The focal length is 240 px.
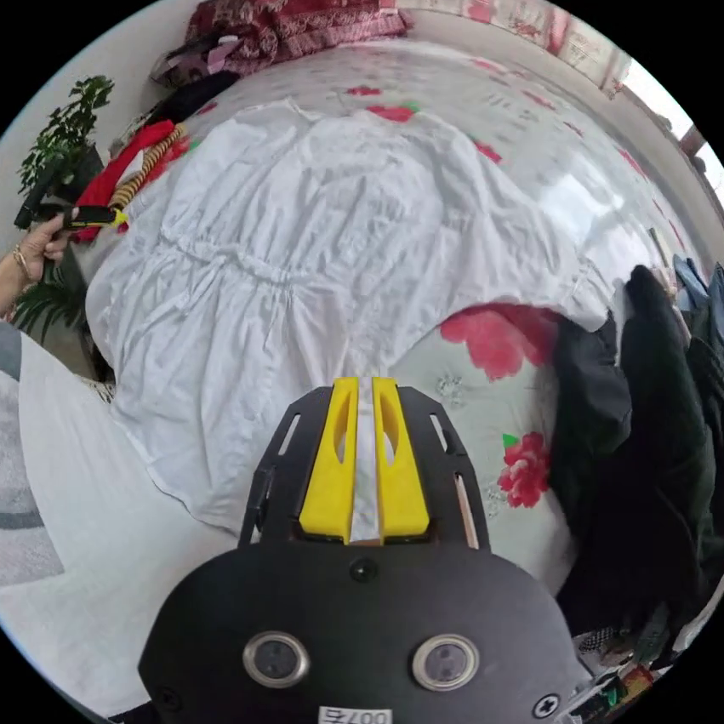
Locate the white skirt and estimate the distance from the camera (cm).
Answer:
(285, 249), 29.0 cm

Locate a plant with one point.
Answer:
[64, 139]

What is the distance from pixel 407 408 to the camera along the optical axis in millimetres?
95

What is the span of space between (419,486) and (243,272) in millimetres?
325

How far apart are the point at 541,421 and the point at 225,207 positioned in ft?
1.833

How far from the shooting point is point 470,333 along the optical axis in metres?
0.261

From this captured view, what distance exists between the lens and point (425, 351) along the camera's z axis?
260mm

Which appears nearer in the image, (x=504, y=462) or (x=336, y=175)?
(x=504, y=462)

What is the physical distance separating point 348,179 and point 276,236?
0.470 feet

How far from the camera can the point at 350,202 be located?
299 millimetres

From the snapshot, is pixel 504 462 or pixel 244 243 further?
pixel 244 243

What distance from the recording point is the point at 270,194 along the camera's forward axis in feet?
1.022

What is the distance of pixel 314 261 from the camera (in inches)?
11.21

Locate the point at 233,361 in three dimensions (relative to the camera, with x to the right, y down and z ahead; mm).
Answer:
(-152, -3, 259)

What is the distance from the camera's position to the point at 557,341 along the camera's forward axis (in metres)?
0.252

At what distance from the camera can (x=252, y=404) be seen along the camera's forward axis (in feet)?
0.820

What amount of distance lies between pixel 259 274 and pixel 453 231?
261mm

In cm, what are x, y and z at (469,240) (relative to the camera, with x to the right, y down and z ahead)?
(14.3, -16.5, 28.3)
